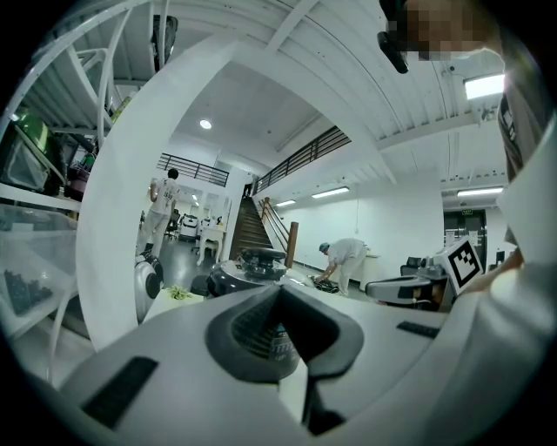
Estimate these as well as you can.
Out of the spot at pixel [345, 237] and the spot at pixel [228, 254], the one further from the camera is the spot at pixel [345, 237].
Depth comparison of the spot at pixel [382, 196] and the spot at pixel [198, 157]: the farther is the spot at pixel [198, 157].
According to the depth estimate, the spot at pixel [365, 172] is 2.67 m from the camera.
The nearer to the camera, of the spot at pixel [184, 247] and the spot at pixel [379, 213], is the spot at pixel [379, 213].
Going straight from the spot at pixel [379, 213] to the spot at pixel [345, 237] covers 1.07 m.
